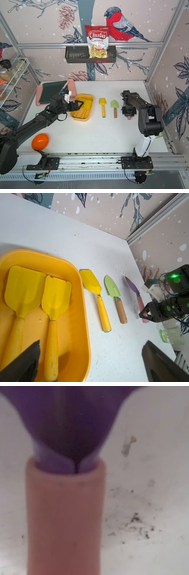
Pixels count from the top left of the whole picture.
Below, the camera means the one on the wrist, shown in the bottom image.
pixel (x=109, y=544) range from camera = 11.6 centimetres
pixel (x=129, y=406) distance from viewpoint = 9.5 centimetres
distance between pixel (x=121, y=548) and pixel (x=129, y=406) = 6.1 centimetres
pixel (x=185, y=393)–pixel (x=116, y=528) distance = 5.8 centimetres
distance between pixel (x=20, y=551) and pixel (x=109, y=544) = 4.3 centimetres
